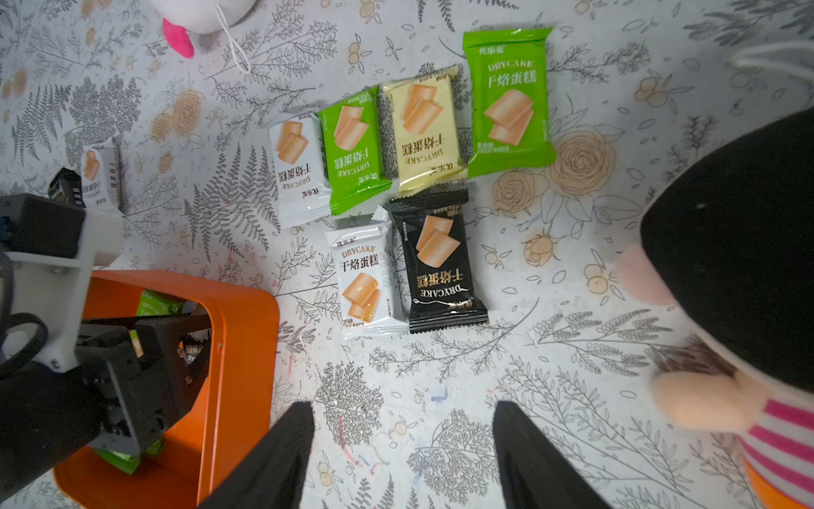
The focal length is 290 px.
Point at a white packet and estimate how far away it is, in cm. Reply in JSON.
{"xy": [369, 287], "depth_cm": 20.6}
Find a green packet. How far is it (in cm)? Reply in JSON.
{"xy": [504, 54], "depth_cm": 17.8}
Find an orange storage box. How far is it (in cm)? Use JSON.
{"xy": [207, 442], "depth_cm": 19.6}
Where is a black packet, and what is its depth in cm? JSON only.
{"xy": [445, 304], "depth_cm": 18.9}
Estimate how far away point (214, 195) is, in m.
0.280
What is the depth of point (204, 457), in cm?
19.6
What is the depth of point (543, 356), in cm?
18.1
